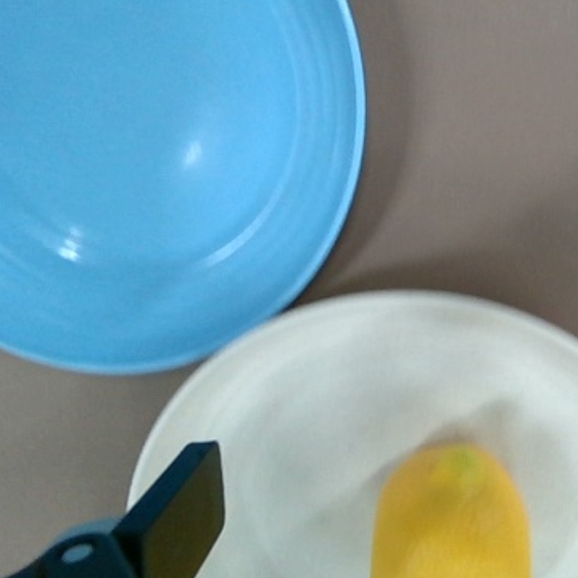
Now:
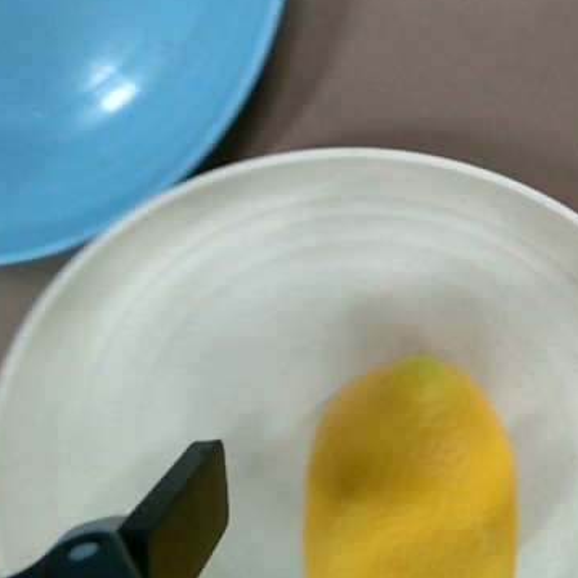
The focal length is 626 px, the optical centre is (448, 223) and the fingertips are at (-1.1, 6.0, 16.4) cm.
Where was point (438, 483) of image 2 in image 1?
[472, 548]
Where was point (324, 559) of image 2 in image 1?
out of view
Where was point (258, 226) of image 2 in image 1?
[334, 349]
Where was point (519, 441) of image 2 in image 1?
[533, 505]
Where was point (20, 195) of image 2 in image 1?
[153, 314]
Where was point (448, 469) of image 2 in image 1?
[479, 538]
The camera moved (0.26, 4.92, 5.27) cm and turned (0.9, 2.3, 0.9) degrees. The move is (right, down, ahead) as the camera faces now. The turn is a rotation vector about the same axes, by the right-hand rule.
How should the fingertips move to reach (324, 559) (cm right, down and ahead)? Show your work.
In image 1: out of view, so can't triangulate
Estimated depth ≈ 15.8 cm
Right of the camera = (x - centre x) · depth / focal length = (324 - 448) · 15.8 / 626 = -3.1 cm
Down from the camera = (y - centre y) · depth / focal length = (559 - 223) · 15.8 / 626 = 8.5 cm
Offset = (right, down, depth) - fingertips = (-3.1, 8.5, 15.8) - (-1.1, 6.0, 16.4) = (-2.0, 2.5, -0.6) cm
Would closing now pinch that exact spot? no
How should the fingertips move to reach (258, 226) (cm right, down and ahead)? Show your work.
In image 1: (334, 349)
Lens distortion: small
With the camera's turn undone = (334, 349) rotated by (-0.9, -2.3, -0.9) degrees = (310, 362)
Parallax in y = 362 - 226 = 136 px
Pixels from centre = 362 - 223 = 139 px
Depth = (focal length · move down - pixels from centre · move ahead) / parallax = (626 · 4.92 - 139 · 5.27) / 136 = (3079.92 - 732.53) / 136 = 2347.39 / 136 = 17.3 cm
Right of the camera = (x - centre x) · depth / focal length = (258 - 448) · 17.3 / 626 = -5.3 cm
Down from the camera = (y - centre y) · depth / focal length = (226 - 223) · 17.3 / 626 = 0.1 cm
Offset = (right, down, depth) - fingertips = (-5.3, 0.1, 17.3) - (-1.1, 6.0, 16.4) = (-4.2, -5.9, 0.9) cm
Would closing now pinch that exact spot? no
